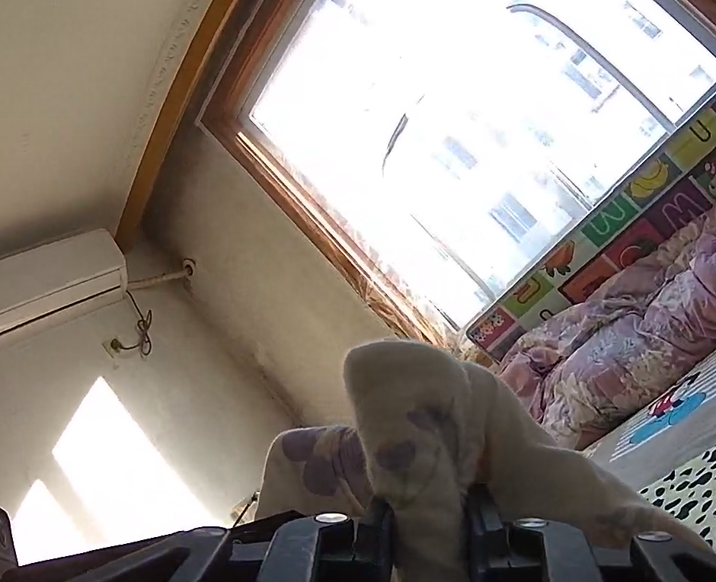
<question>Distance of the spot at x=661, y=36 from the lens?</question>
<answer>4 ft.</answer>
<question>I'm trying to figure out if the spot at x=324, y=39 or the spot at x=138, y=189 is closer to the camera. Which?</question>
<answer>The spot at x=324, y=39.</answer>
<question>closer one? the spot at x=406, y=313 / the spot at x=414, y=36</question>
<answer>The spot at x=414, y=36.</answer>
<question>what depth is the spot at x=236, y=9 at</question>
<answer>6 ft.</answer>
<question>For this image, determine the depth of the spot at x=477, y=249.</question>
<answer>6 ft.</answer>
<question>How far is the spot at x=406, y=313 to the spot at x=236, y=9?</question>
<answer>4 ft.</answer>
